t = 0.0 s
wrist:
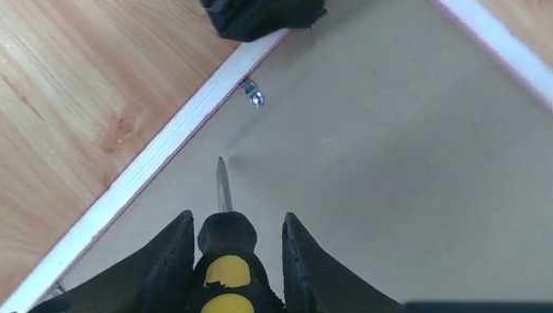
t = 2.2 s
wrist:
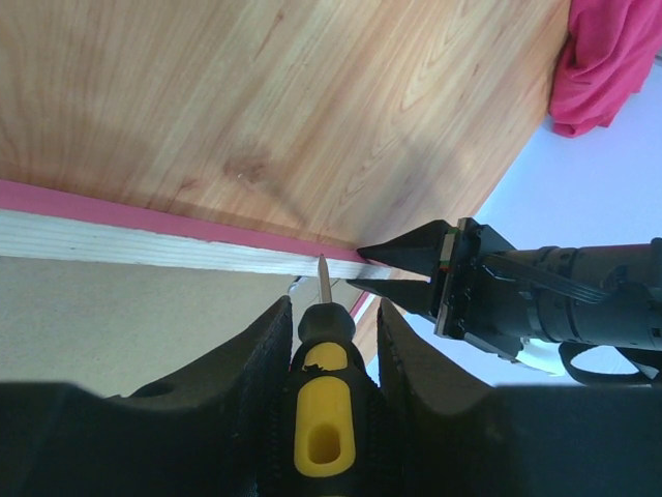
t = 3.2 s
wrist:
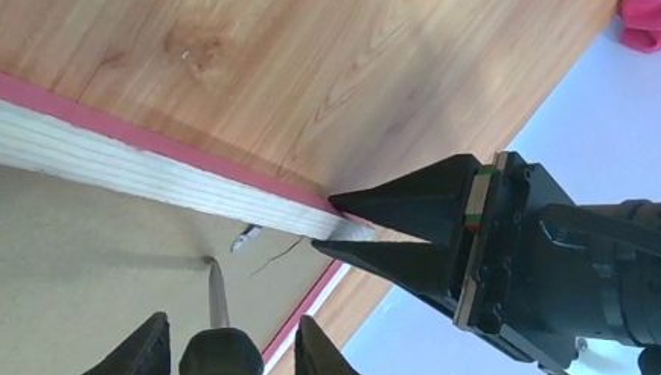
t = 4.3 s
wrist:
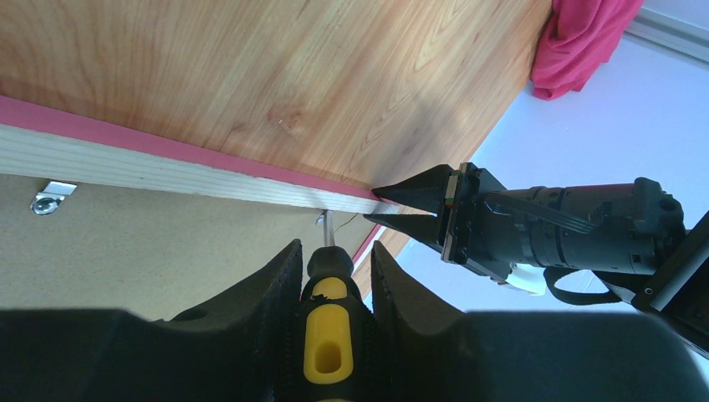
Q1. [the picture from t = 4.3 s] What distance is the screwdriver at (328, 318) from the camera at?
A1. Approx. 0.09 m.

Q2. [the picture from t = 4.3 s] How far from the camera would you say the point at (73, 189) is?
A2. Approx. 0.12 m.

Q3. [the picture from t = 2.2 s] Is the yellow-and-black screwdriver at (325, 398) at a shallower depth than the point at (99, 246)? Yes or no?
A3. Yes.

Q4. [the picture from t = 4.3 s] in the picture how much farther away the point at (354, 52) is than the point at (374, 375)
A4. Approx. 0.13 m.

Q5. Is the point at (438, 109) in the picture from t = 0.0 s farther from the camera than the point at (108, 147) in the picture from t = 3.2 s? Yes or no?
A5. Yes.

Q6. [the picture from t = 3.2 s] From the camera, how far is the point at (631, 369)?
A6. Approx. 0.33 m.

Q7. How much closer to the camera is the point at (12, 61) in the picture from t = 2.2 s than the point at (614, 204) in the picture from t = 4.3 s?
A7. 0.09 m.

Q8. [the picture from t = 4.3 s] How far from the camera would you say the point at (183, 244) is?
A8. Approx. 0.19 m.

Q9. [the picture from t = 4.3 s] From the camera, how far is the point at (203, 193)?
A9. Approx. 0.16 m.

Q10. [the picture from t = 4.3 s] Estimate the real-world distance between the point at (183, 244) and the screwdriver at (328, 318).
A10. Approx. 0.13 m.

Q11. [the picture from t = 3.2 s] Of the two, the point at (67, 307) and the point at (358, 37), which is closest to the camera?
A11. The point at (67, 307).

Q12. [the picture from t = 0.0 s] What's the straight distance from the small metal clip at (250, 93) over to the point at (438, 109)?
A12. Approx. 0.11 m.

